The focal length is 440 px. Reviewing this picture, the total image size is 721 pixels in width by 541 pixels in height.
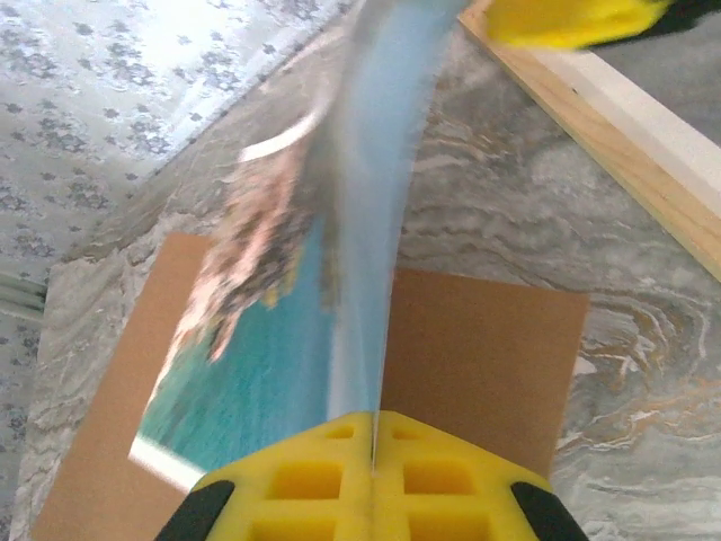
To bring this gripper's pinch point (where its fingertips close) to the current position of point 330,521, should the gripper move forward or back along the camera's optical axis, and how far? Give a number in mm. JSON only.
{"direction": "back", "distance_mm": 37}

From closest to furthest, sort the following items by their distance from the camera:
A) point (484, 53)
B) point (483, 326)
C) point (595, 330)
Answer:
point (595, 330)
point (483, 326)
point (484, 53)

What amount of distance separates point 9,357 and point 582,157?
68.9 centimetres

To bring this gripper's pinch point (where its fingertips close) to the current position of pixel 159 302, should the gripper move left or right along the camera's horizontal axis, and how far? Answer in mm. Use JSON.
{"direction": "left", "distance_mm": 203}

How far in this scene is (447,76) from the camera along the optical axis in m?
0.341

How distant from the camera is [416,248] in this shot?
0.972ft

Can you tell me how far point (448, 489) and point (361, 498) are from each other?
20 millimetres

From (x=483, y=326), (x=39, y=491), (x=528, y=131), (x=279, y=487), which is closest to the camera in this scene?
(x=279, y=487)

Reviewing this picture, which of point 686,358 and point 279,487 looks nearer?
point 279,487

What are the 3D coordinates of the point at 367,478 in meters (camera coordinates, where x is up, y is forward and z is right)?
(-0.030, 0.064, 0.000)

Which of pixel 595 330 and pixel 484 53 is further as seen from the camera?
pixel 484 53

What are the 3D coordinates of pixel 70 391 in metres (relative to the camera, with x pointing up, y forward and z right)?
(-0.126, 0.458, -0.310)

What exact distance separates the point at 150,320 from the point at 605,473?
39.4 centimetres

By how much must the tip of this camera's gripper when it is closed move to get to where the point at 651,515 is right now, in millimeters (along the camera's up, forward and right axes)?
(-67, 89, 118)

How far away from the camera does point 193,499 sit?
6.0cm

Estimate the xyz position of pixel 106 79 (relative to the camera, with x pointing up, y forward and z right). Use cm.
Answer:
(19.8, 45.1, -26.8)

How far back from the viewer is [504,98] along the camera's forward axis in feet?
0.997

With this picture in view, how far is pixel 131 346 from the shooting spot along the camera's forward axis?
427 mm

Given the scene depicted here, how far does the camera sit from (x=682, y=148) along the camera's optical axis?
0.219 meters

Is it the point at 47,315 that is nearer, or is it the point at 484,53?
the point at 484,53

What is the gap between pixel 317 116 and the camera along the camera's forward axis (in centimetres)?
40.5

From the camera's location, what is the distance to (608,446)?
0.652ft

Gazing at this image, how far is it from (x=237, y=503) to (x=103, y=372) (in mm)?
459

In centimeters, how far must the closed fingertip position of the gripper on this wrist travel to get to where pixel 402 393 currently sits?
17.3

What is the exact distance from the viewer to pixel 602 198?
24.3 cm

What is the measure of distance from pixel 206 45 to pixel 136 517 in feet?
1.446

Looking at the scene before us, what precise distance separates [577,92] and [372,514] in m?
0.275
